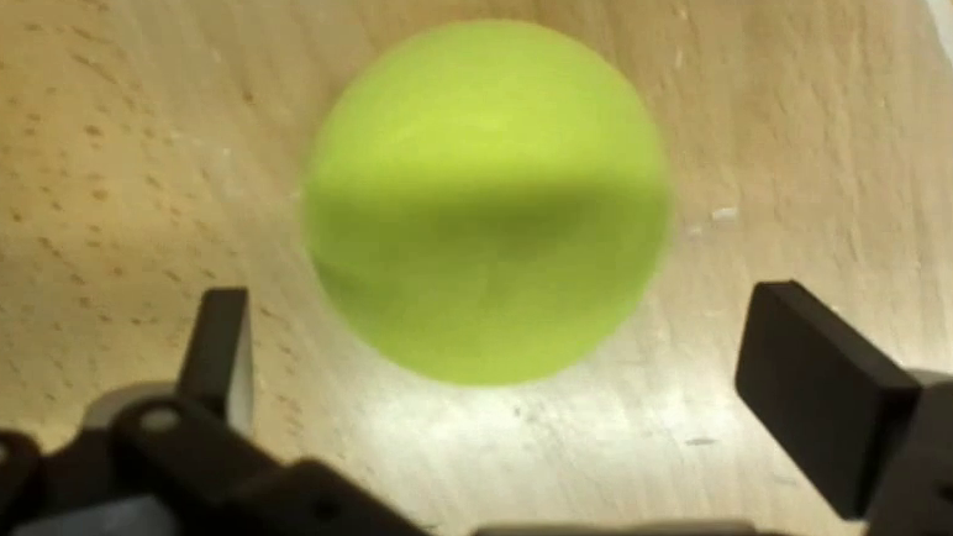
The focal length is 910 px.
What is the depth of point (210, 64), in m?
0.17
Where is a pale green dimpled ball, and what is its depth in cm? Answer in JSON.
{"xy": [488, 194], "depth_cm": 13.1}
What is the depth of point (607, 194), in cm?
13.3
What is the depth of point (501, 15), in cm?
16.7
